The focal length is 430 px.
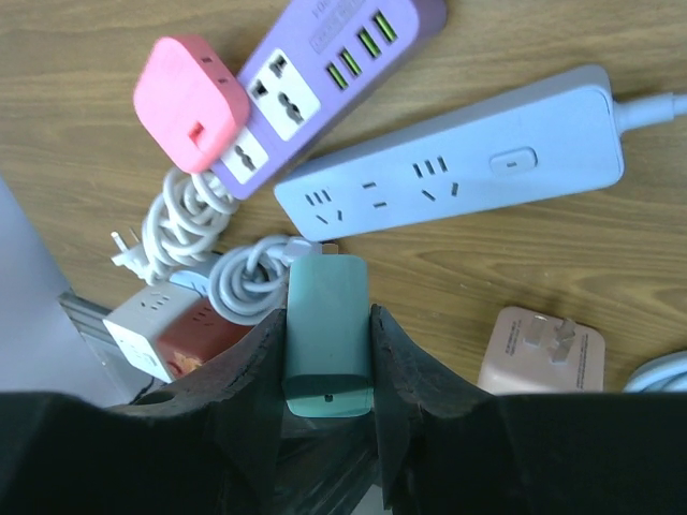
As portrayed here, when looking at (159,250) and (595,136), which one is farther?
(159,250)

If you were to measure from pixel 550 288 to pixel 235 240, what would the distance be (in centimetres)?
23.7

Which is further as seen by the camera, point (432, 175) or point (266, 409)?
point (432, 175)

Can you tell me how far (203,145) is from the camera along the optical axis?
0.23 meters

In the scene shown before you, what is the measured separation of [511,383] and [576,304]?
6.3 cm

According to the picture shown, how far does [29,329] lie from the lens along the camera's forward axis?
2.018ft

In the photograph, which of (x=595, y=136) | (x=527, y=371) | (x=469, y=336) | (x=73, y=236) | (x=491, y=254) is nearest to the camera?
(x=595, y=136)

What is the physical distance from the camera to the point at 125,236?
0.44 metres

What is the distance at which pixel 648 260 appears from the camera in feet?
0.66

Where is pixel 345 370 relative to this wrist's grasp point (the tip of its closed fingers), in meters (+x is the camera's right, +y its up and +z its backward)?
(0.005, -0.013, 0.026)

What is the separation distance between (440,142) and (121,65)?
0.24m

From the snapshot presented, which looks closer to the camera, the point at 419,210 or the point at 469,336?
the point at 419,210

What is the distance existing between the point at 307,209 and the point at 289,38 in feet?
0.30

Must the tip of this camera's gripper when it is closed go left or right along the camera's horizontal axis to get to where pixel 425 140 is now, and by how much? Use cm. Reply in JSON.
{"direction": "right", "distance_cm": 4.1}

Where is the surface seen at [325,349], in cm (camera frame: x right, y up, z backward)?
(-0.6, -2.7, -12.7)

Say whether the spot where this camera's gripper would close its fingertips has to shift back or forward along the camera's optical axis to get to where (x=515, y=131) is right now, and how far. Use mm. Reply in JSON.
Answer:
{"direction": "forward", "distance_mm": 19}

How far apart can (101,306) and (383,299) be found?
0.46 metres

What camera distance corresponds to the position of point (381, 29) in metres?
0.17

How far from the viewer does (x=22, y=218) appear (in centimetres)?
57.4

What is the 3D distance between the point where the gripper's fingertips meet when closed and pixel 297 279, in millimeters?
18

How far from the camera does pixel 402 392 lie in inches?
3.01

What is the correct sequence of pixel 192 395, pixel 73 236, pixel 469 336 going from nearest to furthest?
1. pixel 192 395
2. pixel 469 336
3. pixel 73 236

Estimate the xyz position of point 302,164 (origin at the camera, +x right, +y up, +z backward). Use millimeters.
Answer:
(-26, 57, -251)

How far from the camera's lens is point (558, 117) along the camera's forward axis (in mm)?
158

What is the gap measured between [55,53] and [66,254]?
0.30 metres

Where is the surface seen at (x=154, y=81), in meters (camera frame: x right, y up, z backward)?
(-0.102, 0.096, -0.224)

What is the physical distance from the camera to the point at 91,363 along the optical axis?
71.2 centimetres
